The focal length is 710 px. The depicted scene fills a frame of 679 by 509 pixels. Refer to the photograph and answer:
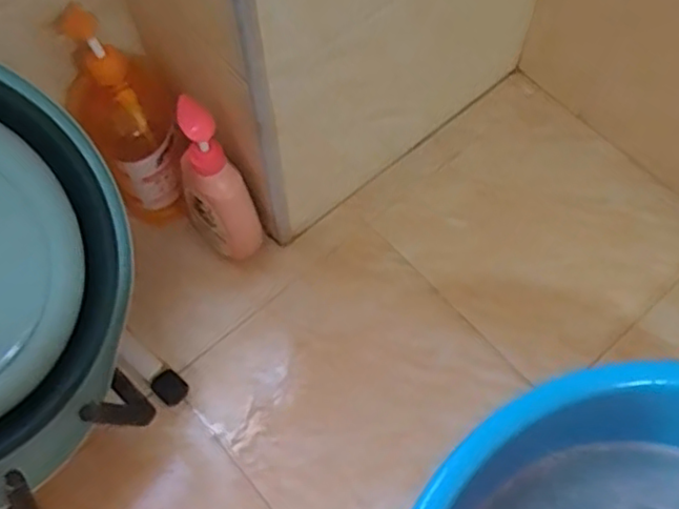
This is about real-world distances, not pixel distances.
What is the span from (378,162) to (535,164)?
212 millimetres

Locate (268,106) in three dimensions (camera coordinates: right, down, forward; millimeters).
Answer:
(-65, -135, 648)

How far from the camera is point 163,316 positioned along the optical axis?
2.654 feet

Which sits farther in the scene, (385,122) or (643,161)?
(643,161)

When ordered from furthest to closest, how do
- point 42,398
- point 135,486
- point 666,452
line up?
1. point 135,486
2. point 666,452
3. point 42,398

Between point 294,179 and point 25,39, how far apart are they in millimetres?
297

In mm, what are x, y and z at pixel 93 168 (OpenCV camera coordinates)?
(-221, -77, 633)

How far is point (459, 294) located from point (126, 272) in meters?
0.379

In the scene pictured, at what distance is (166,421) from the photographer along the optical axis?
0.763 meters

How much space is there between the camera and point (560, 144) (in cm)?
93.6

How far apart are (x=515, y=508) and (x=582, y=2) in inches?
22.42

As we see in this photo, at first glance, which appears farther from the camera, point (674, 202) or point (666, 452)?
point (674, 202)

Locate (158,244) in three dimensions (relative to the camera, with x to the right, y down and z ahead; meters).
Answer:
(-0.212, -0.012, 0.827)

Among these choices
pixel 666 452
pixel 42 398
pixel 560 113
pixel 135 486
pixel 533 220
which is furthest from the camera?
pixel 560 113

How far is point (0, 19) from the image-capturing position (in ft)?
2.127

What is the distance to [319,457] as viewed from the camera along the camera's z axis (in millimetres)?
757

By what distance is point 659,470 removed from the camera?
27.13 inches

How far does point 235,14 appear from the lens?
544 mm

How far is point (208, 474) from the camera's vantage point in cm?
75.2

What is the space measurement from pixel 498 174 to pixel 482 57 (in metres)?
0.147

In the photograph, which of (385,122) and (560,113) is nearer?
(385,122)

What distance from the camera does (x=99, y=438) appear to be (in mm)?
737

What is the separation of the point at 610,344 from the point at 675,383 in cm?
19.4
